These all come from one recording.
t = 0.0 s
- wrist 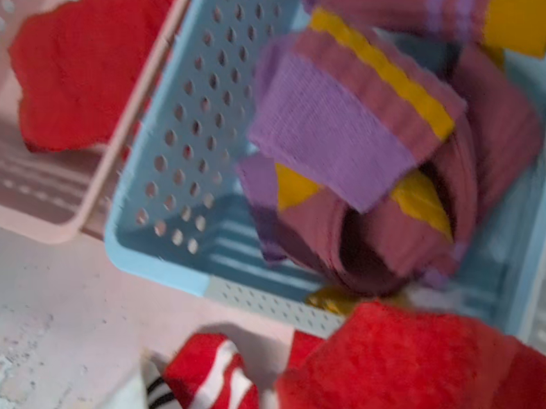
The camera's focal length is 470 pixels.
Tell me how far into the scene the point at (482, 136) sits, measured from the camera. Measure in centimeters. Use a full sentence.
The point at (482, 136) has a depth from the camera of 26.5 cm.

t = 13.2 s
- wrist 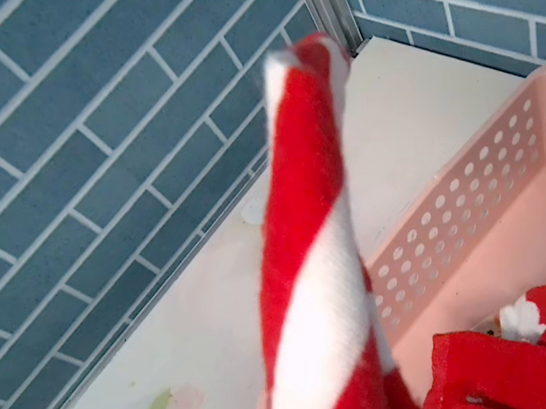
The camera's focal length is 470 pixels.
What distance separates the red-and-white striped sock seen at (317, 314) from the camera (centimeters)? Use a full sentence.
In this image, the depth of the red-and-white striped sock seen at (317, 314) is roughly 7.0 cm.

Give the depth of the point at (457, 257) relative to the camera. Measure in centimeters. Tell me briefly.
The depth of the point at (457, 257) is 33.1 cm.

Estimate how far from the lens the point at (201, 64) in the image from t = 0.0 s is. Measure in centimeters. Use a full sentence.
The point at (201, 64) in the image from t = 0.0 s sits 30.7 cm from the camera.

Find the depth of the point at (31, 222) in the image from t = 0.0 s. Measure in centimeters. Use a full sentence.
The depth at the point at (31, 222) in the image from t = 0.0 s is 28.9 cm.

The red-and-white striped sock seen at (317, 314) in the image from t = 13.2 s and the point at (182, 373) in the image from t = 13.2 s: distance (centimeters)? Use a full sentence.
The real-world distance between the red-and-white striped sock seen at (317, 314) in the image from t = 13.2 s and the point at (182, 373) in the image from t = 13.2 s is approximately 39.6 cm.

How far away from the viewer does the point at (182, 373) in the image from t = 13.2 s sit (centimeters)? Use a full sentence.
The point at (182, 373) in the image from t = 13.2 s has a depth from the camera of 43.4 cm.

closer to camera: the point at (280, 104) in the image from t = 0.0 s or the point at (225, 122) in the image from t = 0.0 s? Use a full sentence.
Between the point at (280, 104) in the image from t = 0.0 s and the point at (225, 122) in the image from t = 0.0 s, the one that comes first in depth is the point at (280, 104) in the image from t = 0.0 s.

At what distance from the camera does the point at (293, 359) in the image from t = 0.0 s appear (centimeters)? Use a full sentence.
Along the camera's viewing axis, the point at (293, 359) in the image from t = 0.0 s is 28.7 cm out.

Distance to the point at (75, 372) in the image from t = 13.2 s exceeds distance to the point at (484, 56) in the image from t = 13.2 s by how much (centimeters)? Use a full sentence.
The distance from the camera to the point at (75, 372) in the image from t = 13.2 s minus the distance to the point at (484, 56) in the image from t = 13.2 s comes out to 9.1 cm.

